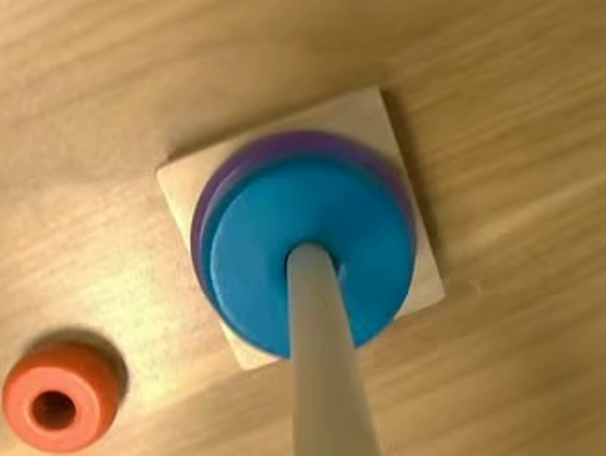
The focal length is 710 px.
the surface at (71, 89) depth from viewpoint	26.5 centimetres
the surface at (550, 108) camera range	27.1 centimetres
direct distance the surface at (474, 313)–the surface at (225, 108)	12.9 centimetres
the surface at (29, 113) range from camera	26.6 centimetres
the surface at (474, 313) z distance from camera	28.9 centimetres
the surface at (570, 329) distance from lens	29.1 centimetres
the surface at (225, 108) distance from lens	26.8 centimetres
